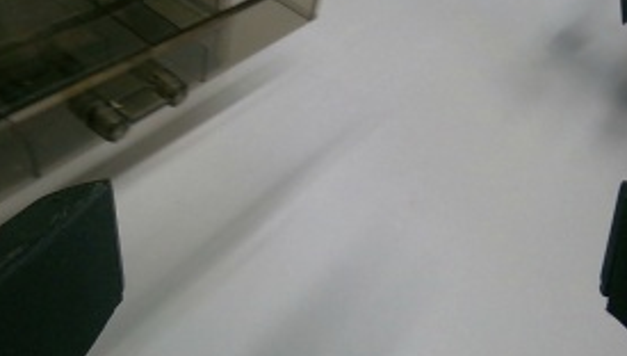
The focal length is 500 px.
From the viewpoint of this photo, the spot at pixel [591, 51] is 42 centimeters away.
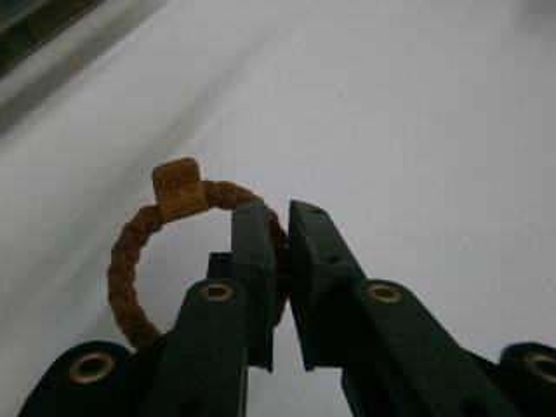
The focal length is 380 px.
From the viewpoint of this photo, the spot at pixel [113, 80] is 19 centimeters away.
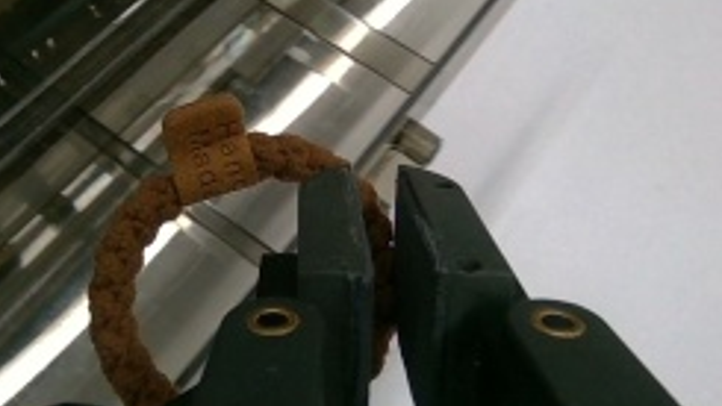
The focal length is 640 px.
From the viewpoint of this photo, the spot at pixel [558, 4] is 32 centimeters away.
